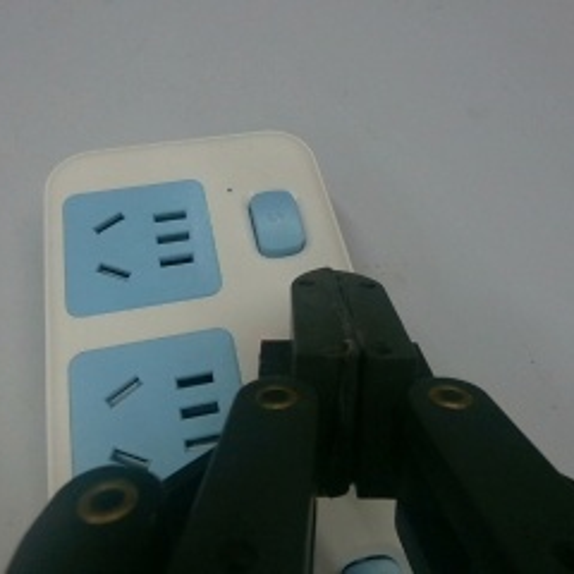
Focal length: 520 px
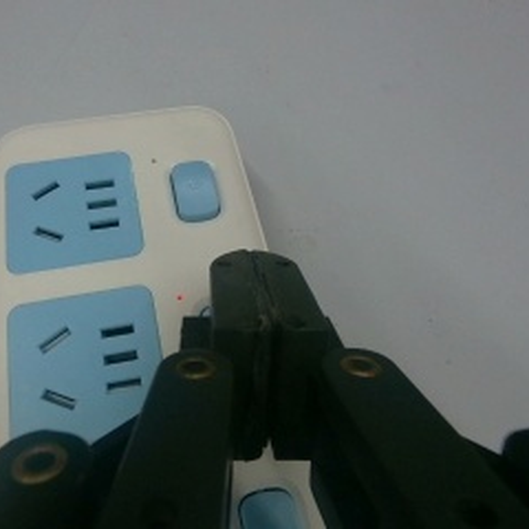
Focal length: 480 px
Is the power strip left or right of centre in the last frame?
left
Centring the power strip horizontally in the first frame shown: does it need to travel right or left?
right
